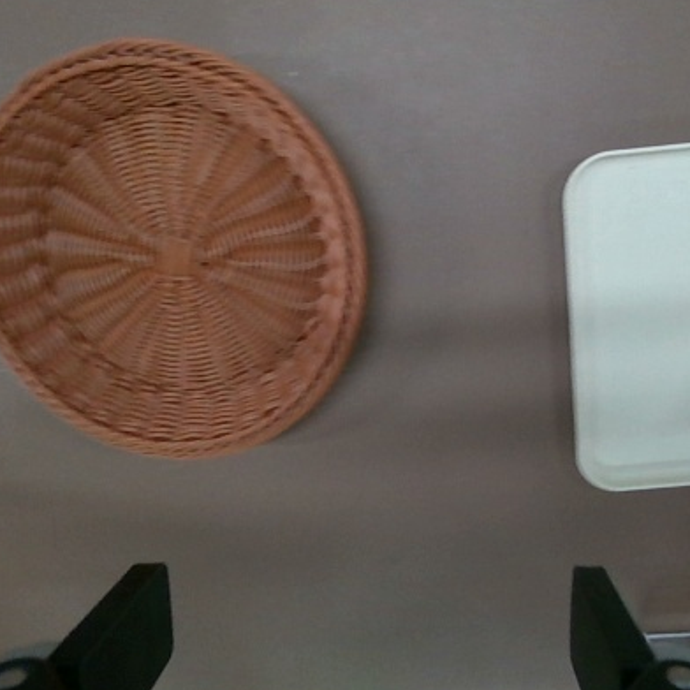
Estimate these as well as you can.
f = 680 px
The planar move that aligns the end effector with the tray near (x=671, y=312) is twenty centimetres to the right and three centimetres up.
Along the tool axis, the tray sits beyond the tool tip by thirty-seven centimetres.
